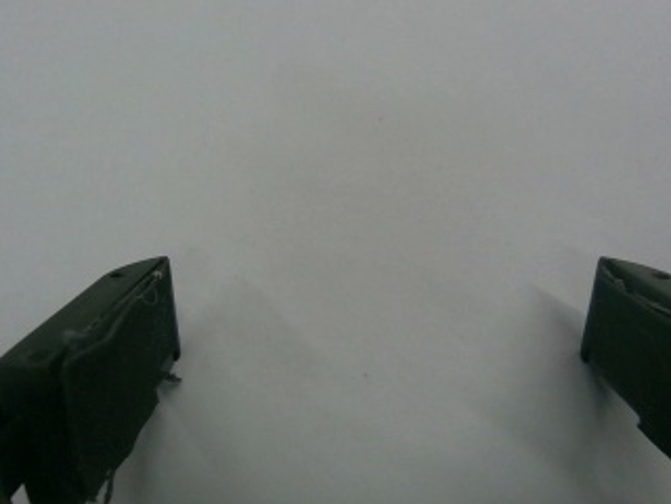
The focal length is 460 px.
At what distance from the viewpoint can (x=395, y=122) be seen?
133mm

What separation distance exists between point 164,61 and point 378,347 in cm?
11.1

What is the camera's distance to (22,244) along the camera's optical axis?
0.380 feet

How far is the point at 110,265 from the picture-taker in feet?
0.373

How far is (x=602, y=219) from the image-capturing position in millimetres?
119

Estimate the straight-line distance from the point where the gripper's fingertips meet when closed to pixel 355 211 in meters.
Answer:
0.019

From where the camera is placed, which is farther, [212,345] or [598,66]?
[598,66]

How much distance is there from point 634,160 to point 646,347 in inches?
3.09

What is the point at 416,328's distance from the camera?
0.106 metres

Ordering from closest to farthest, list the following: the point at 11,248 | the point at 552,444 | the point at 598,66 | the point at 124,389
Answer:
1. the point at 124,389
2. the point at 552,444
3. the point at 11,248
4. the point at 598,66

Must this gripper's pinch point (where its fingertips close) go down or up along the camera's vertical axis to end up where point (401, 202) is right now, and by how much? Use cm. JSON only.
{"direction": "up", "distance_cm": 1.9}

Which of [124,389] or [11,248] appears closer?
[124,389]

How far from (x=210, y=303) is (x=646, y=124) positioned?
0.134 m

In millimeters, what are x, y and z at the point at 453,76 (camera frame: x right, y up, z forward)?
(37, 54, 141)

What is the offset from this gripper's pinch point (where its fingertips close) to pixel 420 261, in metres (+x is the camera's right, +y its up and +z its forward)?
(0.011, 0.004, 0.001)

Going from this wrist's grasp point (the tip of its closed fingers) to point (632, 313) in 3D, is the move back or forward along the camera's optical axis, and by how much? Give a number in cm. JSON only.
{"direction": "back", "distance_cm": 3.9}

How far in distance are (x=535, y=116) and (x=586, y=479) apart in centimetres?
9.7

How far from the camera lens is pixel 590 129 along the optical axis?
0.132 meters

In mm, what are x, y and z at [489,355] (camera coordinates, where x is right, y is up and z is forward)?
(35, -24, 103)

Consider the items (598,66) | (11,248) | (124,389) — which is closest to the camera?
(124,389)

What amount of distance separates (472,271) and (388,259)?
21 millimetres

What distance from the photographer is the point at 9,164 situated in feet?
0.415

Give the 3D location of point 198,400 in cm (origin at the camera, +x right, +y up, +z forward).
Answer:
(-3.0, -3.2, 9.9)

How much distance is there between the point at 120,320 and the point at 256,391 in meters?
0.041

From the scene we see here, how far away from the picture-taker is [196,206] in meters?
0.120

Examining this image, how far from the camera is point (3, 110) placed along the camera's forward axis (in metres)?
0.136

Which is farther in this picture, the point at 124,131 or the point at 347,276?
the point at 124,131
